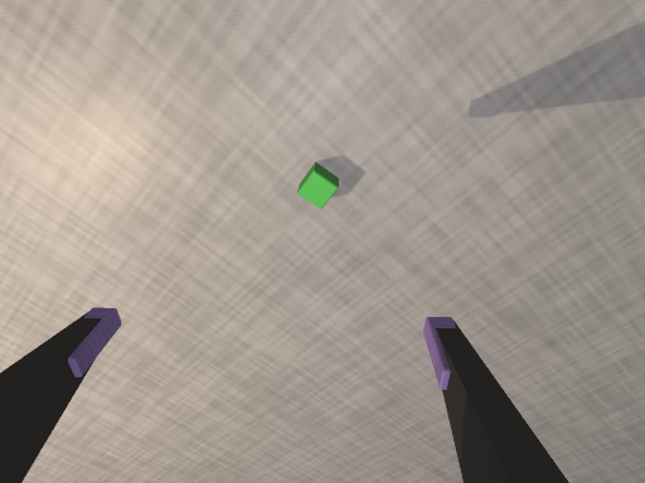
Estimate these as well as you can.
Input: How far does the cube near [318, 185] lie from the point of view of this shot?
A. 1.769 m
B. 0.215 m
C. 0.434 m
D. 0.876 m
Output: B
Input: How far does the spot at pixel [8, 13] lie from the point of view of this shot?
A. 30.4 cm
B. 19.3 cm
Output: B
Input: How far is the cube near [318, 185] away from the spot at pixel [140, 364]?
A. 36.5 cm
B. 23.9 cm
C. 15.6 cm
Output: B
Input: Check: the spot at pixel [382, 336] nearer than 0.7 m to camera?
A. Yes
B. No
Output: A
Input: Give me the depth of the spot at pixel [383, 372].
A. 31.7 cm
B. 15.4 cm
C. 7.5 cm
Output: A
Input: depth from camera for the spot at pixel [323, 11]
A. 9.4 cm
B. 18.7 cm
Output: B
